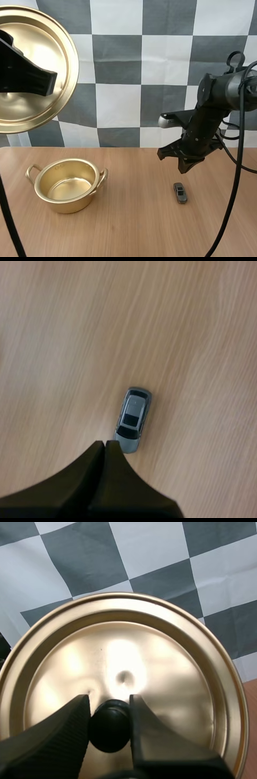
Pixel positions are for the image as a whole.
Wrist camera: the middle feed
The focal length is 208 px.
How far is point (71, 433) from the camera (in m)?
0.227
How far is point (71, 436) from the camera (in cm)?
22.7
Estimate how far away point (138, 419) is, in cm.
20.4
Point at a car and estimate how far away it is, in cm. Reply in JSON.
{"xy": [133, 419], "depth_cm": 20.5}
